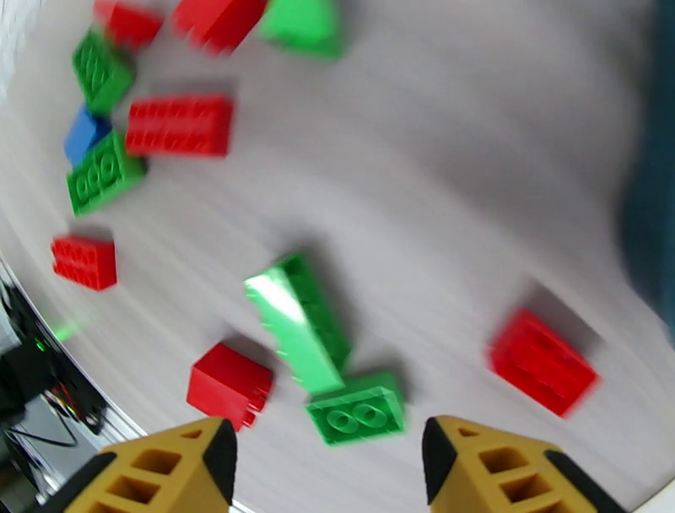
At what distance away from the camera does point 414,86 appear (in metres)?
0.149

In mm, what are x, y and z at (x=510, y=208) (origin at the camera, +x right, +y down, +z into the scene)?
(83, -24, 152)

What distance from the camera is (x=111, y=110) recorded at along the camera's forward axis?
190mm

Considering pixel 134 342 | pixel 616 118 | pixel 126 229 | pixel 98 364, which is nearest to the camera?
pixel 616 118

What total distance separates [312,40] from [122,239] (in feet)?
0.576

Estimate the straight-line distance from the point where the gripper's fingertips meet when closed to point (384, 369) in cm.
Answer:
10.0

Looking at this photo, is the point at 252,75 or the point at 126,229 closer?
the point at 252,75

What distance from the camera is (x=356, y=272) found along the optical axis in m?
0.177

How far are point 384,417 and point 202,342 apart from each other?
120 millimetres

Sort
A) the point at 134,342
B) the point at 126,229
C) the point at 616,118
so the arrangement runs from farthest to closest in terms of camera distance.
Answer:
the point at 134,342 → the point at 126,229 → the point at 616,118

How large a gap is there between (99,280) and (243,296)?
110 millimetres

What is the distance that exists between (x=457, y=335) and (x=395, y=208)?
2.82 inches

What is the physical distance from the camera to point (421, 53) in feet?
0.471

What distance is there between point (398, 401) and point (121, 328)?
0.669 feet

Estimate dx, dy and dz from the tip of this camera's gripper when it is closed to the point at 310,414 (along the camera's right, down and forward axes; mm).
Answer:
(-15, 33, 87)

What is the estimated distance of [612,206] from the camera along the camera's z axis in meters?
0.136

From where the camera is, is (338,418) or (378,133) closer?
(378,133)

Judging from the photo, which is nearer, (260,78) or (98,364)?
(260,78)

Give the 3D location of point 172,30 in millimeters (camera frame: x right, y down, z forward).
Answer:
(-101, -143, 167)

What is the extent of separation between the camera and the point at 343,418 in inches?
7.05

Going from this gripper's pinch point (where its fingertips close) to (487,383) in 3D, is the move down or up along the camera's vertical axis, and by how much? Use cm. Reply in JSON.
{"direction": "down", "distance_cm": 1.9}

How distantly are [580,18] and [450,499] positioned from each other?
21.7cm

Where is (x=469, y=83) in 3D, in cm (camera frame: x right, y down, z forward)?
(6.3, -8.3, 14.2)

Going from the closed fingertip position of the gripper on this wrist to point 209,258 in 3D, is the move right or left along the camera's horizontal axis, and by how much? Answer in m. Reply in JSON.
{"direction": "left", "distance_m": 0.073}

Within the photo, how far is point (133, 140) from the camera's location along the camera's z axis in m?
0.166

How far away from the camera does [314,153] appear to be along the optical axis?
0.168 meters

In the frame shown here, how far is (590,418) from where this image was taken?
0.163 m
